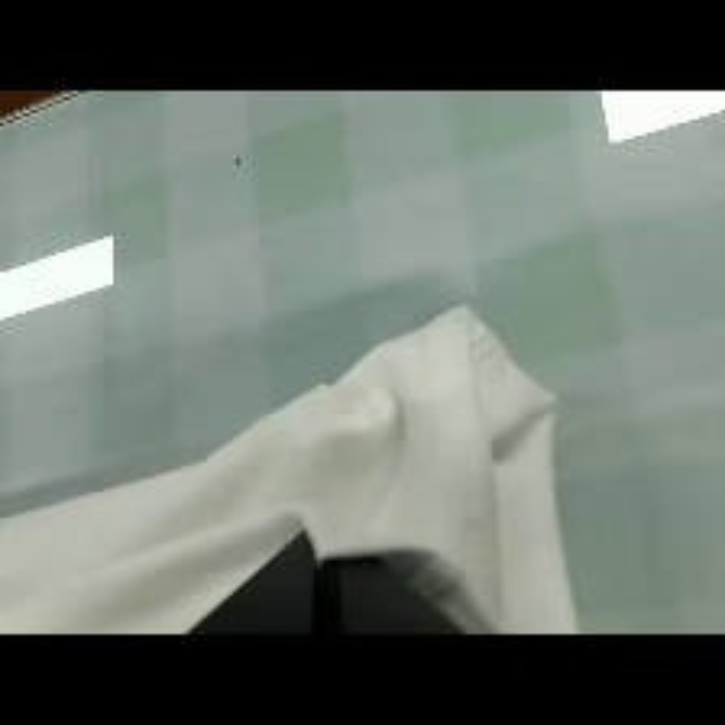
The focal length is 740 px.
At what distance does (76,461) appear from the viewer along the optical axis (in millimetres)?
280

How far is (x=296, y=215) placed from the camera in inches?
10.88

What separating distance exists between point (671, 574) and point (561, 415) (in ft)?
0.171

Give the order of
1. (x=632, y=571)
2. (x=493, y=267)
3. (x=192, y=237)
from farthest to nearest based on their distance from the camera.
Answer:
(x=192, y=237), (x=493, y=267), (x=632, y=571)

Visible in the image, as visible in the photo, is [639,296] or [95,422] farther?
[95,422]

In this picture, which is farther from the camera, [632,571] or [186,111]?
[186,111]

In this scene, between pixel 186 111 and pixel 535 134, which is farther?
pixel 186 111

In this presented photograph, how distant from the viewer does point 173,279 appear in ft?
0.947

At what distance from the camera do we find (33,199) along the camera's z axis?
33.0cm

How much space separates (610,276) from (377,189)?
0.087 m

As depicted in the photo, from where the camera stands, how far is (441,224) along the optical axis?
25.3 centimetres

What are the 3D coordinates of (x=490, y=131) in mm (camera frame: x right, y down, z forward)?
(61, -94, 257)

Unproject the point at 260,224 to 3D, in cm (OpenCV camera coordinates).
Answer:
(-2.0, -6.8, 28.1)

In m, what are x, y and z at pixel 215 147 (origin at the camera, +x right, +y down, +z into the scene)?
(-0.040, -0.104, 0.301)

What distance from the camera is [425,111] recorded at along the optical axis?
0.269m

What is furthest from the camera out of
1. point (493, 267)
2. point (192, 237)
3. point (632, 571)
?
point (192, 237)

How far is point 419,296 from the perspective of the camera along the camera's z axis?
24.8 centimetres

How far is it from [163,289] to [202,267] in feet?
0.059

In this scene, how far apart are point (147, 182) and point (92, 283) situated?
48mm

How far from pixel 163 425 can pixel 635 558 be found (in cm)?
16.1

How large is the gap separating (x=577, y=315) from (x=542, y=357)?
17 millimetres

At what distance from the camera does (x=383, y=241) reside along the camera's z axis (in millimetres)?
260

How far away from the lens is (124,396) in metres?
0.281
